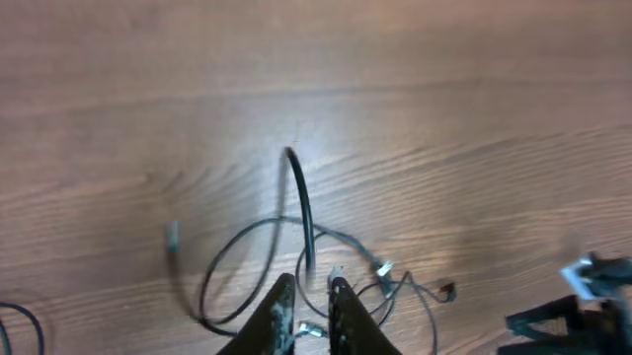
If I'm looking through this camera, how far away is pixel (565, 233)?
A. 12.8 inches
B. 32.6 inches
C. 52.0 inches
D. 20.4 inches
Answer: D
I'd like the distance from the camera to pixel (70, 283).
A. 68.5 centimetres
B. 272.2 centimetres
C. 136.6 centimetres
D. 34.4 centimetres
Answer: D
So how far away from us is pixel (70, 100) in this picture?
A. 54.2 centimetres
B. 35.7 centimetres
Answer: B
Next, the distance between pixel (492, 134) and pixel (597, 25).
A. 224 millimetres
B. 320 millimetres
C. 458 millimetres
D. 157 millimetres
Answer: B
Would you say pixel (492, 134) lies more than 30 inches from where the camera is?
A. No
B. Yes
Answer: A
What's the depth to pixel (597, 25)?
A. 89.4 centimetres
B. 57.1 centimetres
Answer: B
